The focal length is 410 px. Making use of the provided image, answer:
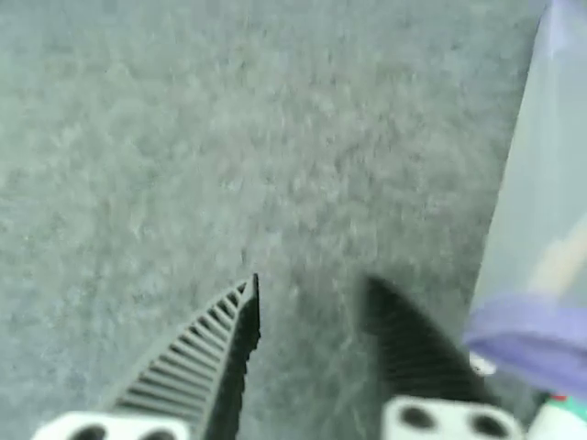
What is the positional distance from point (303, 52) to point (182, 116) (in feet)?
0.281

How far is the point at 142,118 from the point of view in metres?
0.237

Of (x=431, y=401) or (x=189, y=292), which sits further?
(x=189, y=292)

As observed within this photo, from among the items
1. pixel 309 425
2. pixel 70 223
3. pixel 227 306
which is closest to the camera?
pixel 227 306

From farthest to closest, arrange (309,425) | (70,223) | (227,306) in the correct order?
(70,223)
(309,425)
(227,306)

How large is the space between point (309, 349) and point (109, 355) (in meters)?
0.086

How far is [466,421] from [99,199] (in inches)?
7.70

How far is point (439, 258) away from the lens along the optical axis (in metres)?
0.195

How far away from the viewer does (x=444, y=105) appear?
237 millimetres

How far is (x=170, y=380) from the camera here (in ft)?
0.282

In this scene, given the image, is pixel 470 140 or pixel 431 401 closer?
pixel 431 401

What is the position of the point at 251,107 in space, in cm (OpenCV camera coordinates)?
(-2.3, -6.5, 23.9)

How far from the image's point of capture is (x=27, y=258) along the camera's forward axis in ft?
0.653

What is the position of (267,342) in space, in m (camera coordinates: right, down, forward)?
(-0.011, 0.053, 0.179)

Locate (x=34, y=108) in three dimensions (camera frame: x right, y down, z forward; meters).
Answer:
(-0.150, -0.065, 0.242)

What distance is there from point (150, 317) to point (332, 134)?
0.434ft

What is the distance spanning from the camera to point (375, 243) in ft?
0.651

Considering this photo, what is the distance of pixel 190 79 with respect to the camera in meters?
0.250

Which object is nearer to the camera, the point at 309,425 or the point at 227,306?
the point at 227,306

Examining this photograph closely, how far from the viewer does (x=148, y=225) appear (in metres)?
0.206

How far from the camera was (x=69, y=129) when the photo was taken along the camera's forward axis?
0.769 feet

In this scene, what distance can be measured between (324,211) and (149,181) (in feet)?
0.304

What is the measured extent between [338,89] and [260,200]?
0.087 meters
